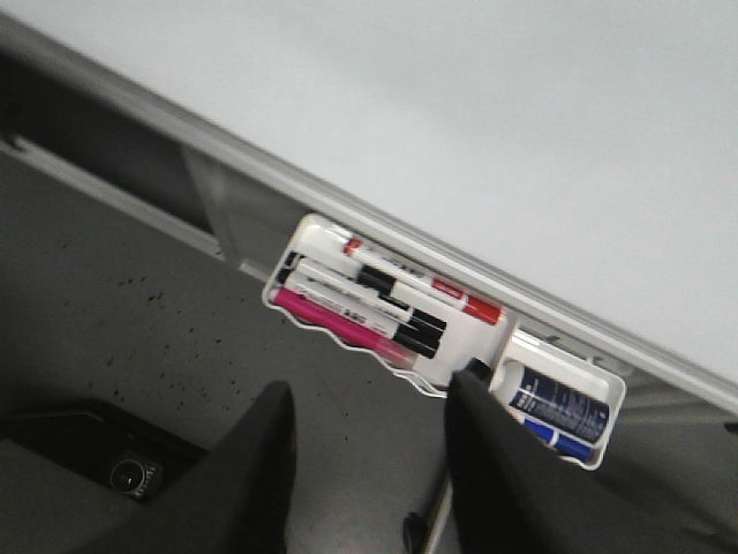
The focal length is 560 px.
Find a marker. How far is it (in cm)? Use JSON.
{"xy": [358, 335], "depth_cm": 46.0}
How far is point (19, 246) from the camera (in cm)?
112.9
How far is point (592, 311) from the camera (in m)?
0.32
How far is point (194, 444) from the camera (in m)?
1.05
